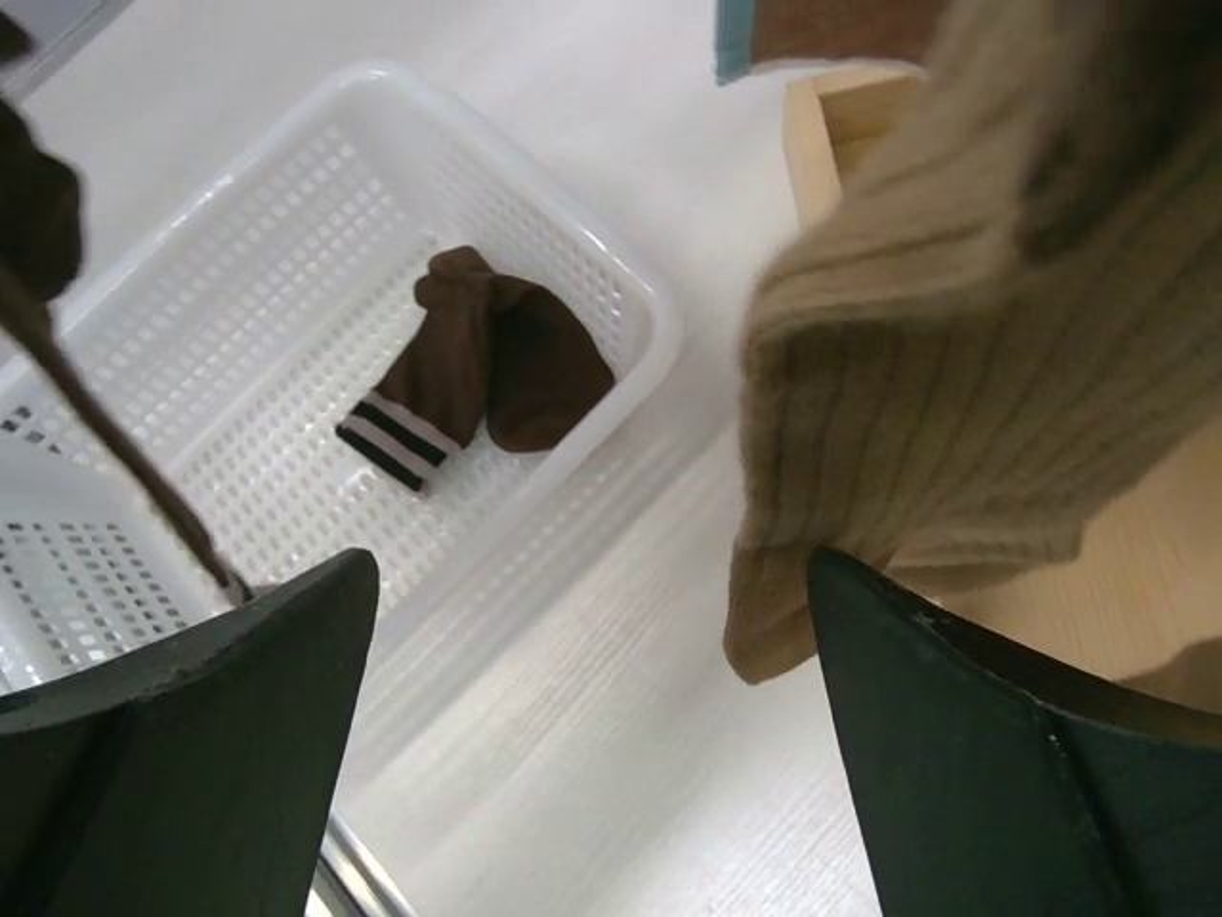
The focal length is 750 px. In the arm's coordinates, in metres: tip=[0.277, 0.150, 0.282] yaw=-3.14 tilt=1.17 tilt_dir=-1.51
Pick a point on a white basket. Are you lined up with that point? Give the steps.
White basket: pixel (249, 268)
Where the gripper would land, going straight down: (665, 646)
Error right in the image ≈ -0.239 m
Error up in the image ≈ 0.213 m
Image right, in the arm's axes = (cos(yaw), sin(yaw)) = (cos(-3.14), sin(-3.14)) = (-1.000, -0.002)
Image up, in the arm's axes = (-sin(yaw), cos(yaw)) = (0.002, -1.000)
Move = error right * image right + error up * image up = -0.239 * (-1.000, -0.002) + 0.213 * (0.002, -1.000) = (0.239, -0.213) m
Goal = tip + move = (0.277, 0.150) + (0.239, -0.213) = (0.516, -0.063) m
Distance to move = sqrt(0.239^2 + (-0.213)^2) = 0.320 m
Lined up (within 0.02 m)? 0.320 >= 0.02, so no
